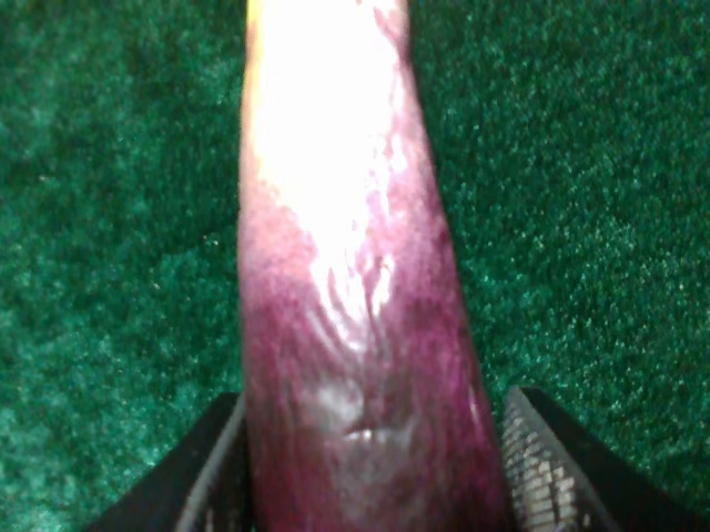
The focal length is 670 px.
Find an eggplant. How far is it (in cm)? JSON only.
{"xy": [355, 333], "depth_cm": 9.1}
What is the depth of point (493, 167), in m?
0.13
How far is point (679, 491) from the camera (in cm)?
12.9
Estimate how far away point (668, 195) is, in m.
0.13
